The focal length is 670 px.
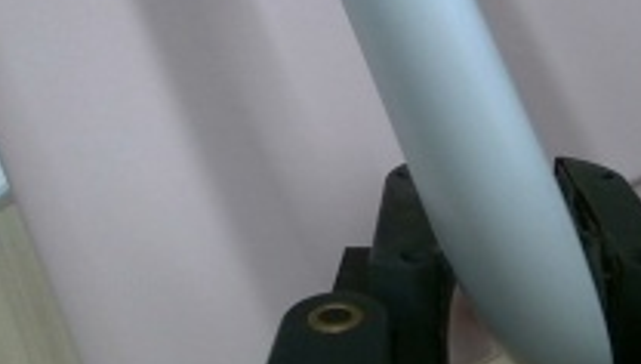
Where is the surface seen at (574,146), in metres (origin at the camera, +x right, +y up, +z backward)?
(0.053, 0.007, -0.134)

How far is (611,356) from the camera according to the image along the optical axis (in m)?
0.073

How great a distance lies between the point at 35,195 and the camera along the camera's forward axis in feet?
0.493

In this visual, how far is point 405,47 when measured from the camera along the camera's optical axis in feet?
0.234

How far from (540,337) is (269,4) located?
0.095 m

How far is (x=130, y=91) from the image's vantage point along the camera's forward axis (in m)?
0.150

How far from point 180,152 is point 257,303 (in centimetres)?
3.9

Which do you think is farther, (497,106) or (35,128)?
(35,128)

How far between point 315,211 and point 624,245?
0.067m

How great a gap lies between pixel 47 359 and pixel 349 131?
200 mm

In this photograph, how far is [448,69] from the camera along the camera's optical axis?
0.231 ft

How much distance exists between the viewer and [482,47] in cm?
7.1

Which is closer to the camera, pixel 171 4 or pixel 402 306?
pixel 402 306

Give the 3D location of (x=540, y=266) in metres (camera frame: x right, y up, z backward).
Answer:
(0.024, -0.009, -0.071)

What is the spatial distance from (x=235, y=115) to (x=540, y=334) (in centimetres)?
9.2

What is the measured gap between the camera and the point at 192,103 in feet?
0.489

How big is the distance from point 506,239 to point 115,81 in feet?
0.344

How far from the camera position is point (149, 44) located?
0.151 metres

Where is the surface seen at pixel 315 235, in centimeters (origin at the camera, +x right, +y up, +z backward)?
(0.0, -1.0, -13.0)

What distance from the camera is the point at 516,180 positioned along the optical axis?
0.231 feet

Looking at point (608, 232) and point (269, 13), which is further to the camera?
point (269, 13)
